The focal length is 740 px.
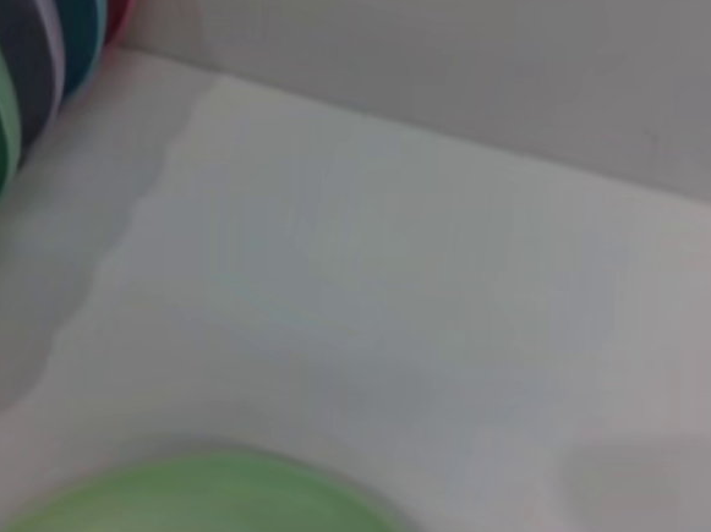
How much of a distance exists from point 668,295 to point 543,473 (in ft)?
0.350

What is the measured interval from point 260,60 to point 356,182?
0.087 m

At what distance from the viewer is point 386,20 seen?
0.344 metres

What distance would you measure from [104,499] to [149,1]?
245 mm

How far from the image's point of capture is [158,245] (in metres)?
0.341

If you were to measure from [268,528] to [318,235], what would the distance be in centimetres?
13.3

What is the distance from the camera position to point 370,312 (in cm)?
32.3

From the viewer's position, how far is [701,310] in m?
0.333

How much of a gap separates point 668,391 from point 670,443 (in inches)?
0.88

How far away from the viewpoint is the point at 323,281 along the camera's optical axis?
0.331m

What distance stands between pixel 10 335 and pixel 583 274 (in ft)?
0.821

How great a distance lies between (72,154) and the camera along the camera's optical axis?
0.373 meters

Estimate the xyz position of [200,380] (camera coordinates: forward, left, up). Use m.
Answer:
(0.306, 0.064, -0.047)

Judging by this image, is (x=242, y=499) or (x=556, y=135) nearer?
(x=242, y=499)

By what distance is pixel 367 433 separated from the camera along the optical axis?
0.968 feet

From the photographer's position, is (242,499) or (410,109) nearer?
(242,499)

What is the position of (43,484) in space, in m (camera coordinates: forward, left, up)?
(0.283, 0.117, -0.082)

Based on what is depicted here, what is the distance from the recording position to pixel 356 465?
289mm

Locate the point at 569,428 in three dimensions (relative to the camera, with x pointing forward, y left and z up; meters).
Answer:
(0.297, -0.086, -0.066)

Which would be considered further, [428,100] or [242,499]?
[428,100]

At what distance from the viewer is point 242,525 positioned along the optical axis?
0.896ft
